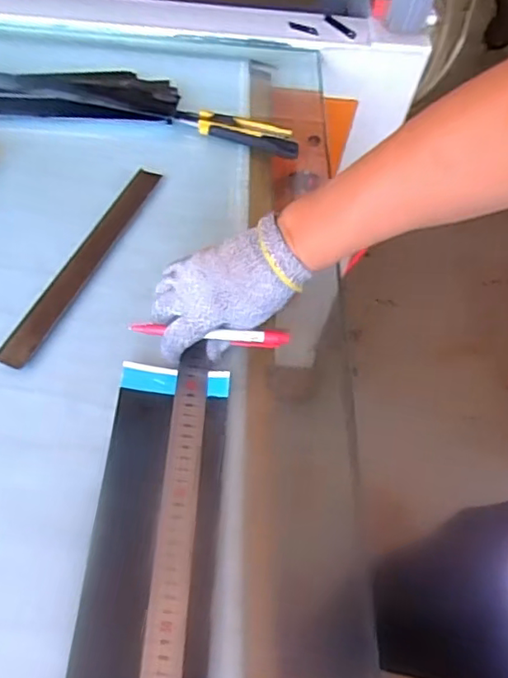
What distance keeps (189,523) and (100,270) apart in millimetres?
284

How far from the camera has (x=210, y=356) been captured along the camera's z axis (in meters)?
0.52

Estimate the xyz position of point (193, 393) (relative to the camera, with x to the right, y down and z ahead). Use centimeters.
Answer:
(-5.5, 4.9, 49.6)

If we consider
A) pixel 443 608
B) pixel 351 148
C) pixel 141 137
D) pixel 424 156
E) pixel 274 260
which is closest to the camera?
pixel 424 156

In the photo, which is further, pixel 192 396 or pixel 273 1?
pixel 273 1

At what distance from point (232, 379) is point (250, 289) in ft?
0.31

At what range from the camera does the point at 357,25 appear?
0.95 m

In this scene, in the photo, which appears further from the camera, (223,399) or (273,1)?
(273,1)

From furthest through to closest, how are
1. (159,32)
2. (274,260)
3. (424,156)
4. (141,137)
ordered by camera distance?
(159,32)
(141,137)
(274,260)
(424,156)

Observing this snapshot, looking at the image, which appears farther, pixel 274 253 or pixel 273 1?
pixel 273 1

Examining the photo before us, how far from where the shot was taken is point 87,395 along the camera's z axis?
503mm

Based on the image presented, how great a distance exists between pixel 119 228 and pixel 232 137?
7.68 inches

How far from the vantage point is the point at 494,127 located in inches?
14.21

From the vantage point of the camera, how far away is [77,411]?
48.7 centimetres

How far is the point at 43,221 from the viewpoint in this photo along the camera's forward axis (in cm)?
62.9

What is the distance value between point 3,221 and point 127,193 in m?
0.14

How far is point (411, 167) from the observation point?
0.39 meters

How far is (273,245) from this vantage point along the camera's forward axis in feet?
1.51

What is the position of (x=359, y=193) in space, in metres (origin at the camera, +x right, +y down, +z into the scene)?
(0.071, -0.098, 0.416)

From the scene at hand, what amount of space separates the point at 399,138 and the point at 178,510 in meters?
0.30

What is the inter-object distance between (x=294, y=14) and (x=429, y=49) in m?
0.21

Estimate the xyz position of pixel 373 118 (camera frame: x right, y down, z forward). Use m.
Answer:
(0.185, -0.346, 0.979)

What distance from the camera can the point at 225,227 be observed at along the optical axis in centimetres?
65.0
